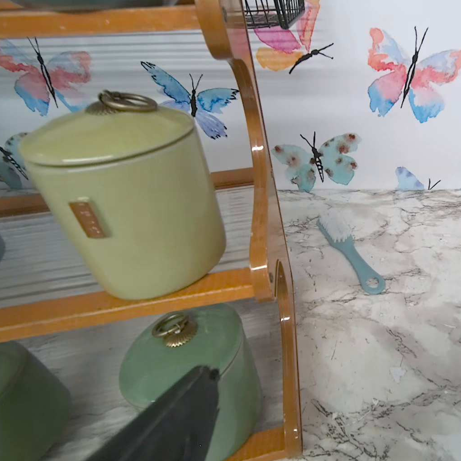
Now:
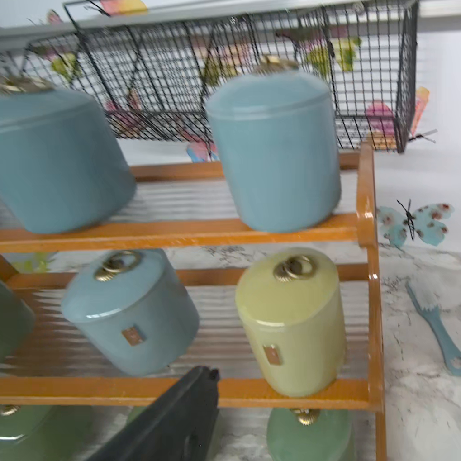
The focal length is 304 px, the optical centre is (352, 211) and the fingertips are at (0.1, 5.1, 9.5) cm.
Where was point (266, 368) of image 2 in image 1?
[84, 247]
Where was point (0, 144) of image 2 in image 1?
out of view
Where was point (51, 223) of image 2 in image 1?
out of view
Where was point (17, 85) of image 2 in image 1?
out of view
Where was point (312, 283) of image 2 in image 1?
[149, 118]
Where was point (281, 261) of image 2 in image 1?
[101, 95]
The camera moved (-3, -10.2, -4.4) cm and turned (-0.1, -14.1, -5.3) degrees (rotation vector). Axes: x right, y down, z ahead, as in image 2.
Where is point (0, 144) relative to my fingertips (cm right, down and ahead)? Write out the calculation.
Match in image 1: out of view, so can't triangulate
Depth by eye: about 17.8 cm
Right of the camera: about -20.7 cm
Down from the camera: about -3.7 cm
From the fingertips = (right, down, depth) - fingertips = (-20.7, -3.7, 17.8) - (0.1, 5.1, 9.5) = (-20.8, -8.8, 8.3) cm
Between the fingers? no
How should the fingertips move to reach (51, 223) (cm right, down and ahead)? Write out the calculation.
Match in image 1: out of view, so can't triangulate
Depth by eye: about 20.5 cm
Right of the camera = (x - centre x) * depth / focal length = (51 - 352) * 20.5 / 304 = -20.3 cm
Down from the camera = (y - centre y) * depth / focal length = (223 - 211) * 20.5 / 304 = 0.8 cm
From the fingertips = (right, down, depth) - fingertips = (-20.3, 0.8, 20.5) - (0.1, 5.1, 9.5) = (-20.4, -4.3, 11.0) cm
Between the fingers? no
